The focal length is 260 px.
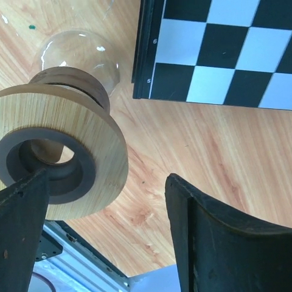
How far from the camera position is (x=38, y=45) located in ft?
0.803

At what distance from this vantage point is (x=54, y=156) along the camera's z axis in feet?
0.573

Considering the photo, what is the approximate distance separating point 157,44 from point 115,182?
12.6 cm

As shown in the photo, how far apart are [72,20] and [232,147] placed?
0.238m

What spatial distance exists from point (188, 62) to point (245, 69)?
51mm

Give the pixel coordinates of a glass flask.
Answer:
[77,54]

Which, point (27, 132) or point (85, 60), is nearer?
point (27, 132)

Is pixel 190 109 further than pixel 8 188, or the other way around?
pixel 190 109

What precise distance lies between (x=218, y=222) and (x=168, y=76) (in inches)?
7.18

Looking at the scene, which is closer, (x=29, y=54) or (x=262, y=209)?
(x=29, y=54)

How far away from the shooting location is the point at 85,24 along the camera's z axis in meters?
0.239

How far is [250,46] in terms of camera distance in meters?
0.228

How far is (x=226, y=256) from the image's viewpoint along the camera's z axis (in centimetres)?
6.6

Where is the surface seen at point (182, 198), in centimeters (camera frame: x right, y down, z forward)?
(1.4, 2.1, 10.9)

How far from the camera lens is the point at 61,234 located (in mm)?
445

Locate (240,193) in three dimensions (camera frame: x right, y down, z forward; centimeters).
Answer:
(13.5, 7.0, 39.7)

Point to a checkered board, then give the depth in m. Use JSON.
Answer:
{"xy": [275, 54], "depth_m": 0.235}

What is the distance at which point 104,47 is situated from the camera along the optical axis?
25.0cm

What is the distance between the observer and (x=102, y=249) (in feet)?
1.527
